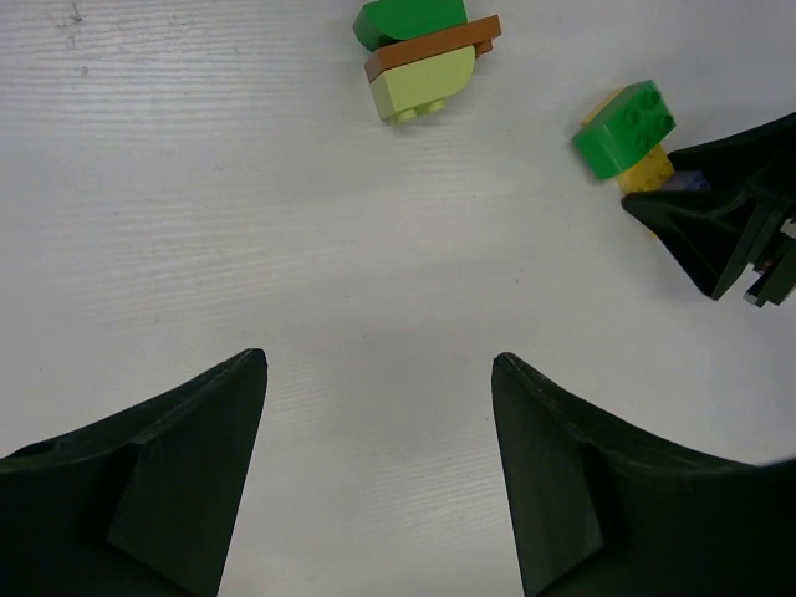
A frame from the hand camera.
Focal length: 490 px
> Relative position in the image: is the yellow brick at pixel (413, 90) right or left of the green brick at pixel (634, 123)?
1: left
2: right
1
> Hey, quick question: would the green brick at pixel (634, 123) be too wide for the gripper if the fingers open to 0.05 m?
1: No
2: Yes
1
> Would a 0.01 m gap between the fingers be too small for the yellow brick at pixel (413, 90)?
1: Yes
2: No
1
